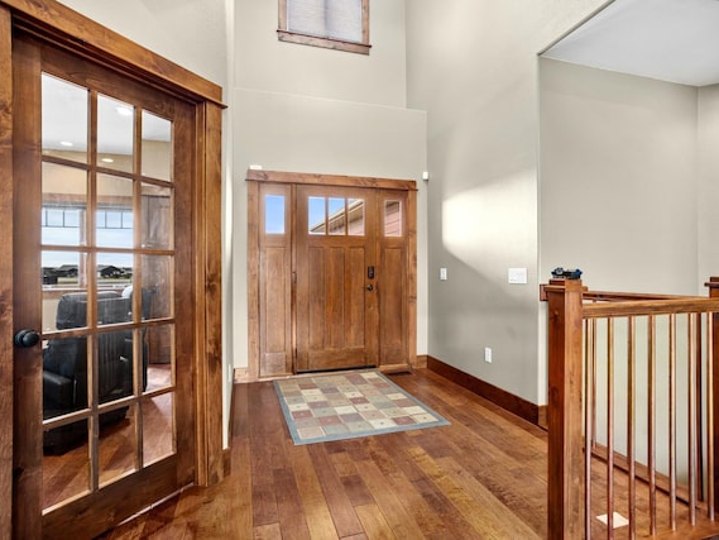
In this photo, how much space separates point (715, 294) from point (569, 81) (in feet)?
6.30

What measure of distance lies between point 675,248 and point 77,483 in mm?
4368

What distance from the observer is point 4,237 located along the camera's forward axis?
132 centimetres

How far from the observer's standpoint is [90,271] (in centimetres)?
165

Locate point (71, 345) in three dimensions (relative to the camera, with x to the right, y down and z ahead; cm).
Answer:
(-115, 30, 159)

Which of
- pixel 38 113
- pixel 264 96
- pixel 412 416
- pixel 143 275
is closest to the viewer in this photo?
pixel 38 113

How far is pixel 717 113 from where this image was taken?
330cm

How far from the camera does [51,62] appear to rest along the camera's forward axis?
150 centimetres

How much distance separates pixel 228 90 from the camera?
2.34 meters

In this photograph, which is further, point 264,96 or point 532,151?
point 264,96

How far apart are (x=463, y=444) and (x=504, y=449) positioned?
259 millimetres

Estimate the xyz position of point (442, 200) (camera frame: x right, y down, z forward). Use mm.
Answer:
(896, -744, 4173)

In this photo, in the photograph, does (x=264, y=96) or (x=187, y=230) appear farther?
(x=264, y=96)

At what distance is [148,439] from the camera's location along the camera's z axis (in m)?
1.89

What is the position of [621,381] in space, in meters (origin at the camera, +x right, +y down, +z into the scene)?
(2.12, 0.90, 3.12)

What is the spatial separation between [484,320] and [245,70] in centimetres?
378

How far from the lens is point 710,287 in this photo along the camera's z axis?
1.95 metres

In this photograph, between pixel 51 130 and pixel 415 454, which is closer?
pixel 51 130

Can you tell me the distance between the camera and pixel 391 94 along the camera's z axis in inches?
193

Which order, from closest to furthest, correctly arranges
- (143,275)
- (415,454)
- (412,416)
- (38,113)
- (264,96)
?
1. (38,113)
2. (143,275)
3. (415,454)
4. (412,416)
5. (264,96)

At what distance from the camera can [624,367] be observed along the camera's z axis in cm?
307

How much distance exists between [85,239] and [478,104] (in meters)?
3.17

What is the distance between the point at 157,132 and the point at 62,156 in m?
0.46
